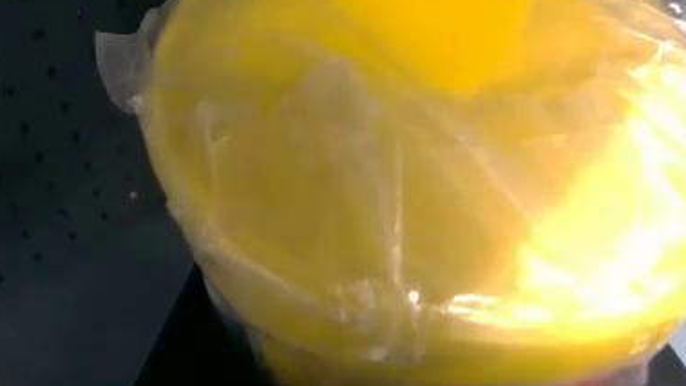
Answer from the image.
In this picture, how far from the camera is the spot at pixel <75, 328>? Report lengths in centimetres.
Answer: 37.7 cm.
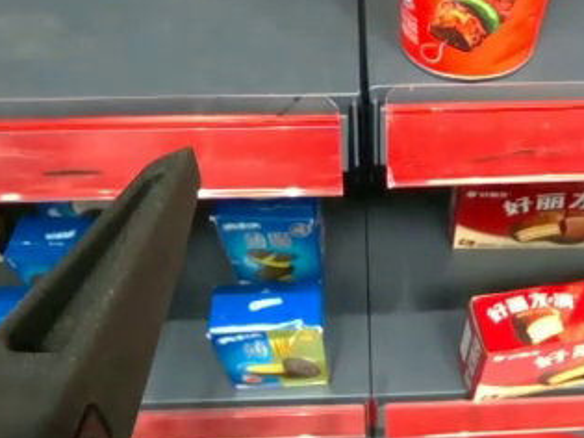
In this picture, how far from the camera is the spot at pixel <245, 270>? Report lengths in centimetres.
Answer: 56.8 cm.
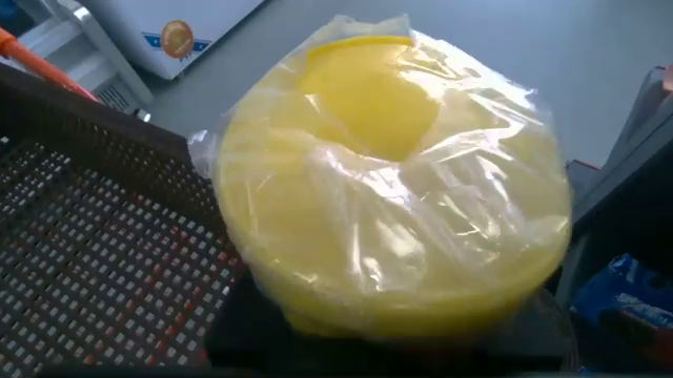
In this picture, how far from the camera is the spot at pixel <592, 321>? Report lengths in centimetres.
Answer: 47.8 cm.
